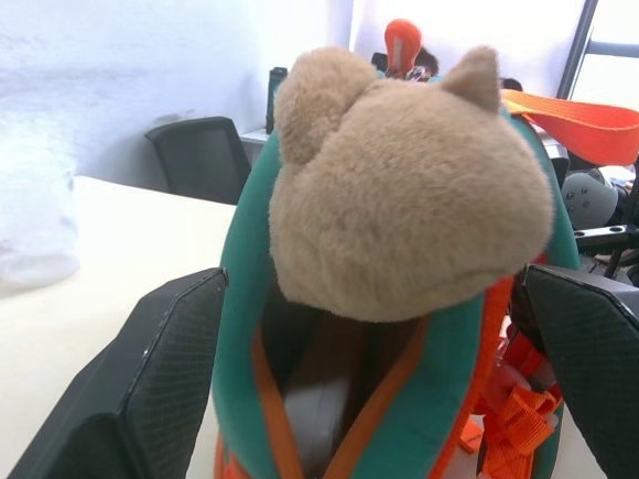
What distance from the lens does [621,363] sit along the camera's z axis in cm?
6.6

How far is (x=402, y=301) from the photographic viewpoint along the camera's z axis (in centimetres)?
8.9

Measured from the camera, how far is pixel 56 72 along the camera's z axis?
77.7 cm

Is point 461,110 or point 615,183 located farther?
point 615,183

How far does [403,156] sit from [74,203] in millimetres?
468

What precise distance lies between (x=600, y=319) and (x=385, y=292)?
0.126 ft

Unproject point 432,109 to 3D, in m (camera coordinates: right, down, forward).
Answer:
(0.024, -0.028, 0.094)

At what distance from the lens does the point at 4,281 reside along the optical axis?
43.3cm

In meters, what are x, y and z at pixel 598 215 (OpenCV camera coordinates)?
(0.186, -0.016, 0.284)

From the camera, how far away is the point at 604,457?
0.070m

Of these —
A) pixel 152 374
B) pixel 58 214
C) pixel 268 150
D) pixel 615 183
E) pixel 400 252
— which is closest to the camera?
pixel 152 374

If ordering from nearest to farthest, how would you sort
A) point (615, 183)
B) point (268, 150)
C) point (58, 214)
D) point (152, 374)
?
1. point (152, 374)
2. point (268, 150)
3. point (615, 183)
4. point (58, 214)

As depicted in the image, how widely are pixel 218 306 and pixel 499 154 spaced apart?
0.065 m

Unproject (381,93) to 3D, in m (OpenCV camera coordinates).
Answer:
(0.015, -0.035, 0.105)

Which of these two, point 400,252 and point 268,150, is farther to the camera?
point 268,150

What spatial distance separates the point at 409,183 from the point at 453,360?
0.057 metres

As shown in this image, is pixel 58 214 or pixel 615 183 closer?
pixel 615 183

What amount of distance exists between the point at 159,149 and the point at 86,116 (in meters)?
0.157

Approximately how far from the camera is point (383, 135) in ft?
0.309

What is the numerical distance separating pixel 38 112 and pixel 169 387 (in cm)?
86.5

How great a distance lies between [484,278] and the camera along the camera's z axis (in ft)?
0.289

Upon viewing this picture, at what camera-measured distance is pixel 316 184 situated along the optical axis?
0.098m

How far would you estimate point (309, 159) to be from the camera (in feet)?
0.342
